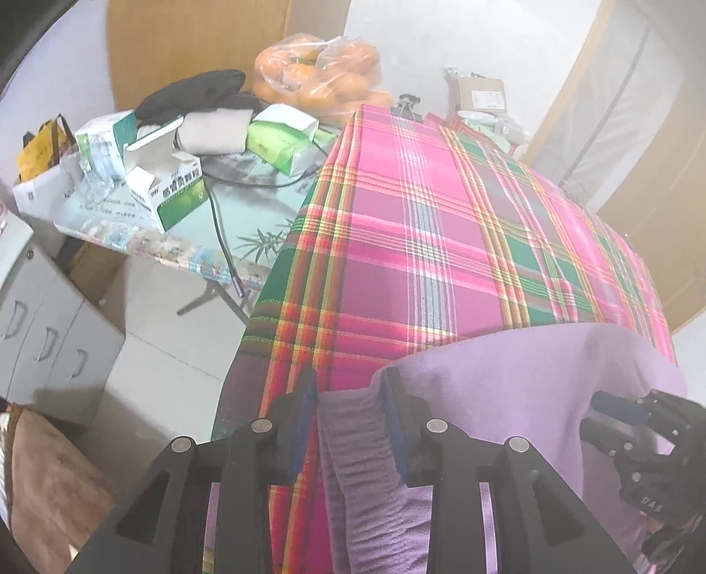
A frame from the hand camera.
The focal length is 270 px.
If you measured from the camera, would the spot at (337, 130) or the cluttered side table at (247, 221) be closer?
the cluttered side table at (247, 221)

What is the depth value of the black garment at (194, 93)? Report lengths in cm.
around 30.6 centimetres

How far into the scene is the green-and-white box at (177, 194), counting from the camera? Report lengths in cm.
around 27.5 centimetres

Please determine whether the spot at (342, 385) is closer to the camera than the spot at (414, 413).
no

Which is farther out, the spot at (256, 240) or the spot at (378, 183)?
the spot at (256, 240)

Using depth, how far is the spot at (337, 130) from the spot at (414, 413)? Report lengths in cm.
around 53.8 centimetres

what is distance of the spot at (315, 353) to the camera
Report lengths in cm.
around 13.5 centimetres

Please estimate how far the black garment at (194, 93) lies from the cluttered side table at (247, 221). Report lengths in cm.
around 29.3 centimetres

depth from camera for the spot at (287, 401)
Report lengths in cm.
around 9.2 centimetres

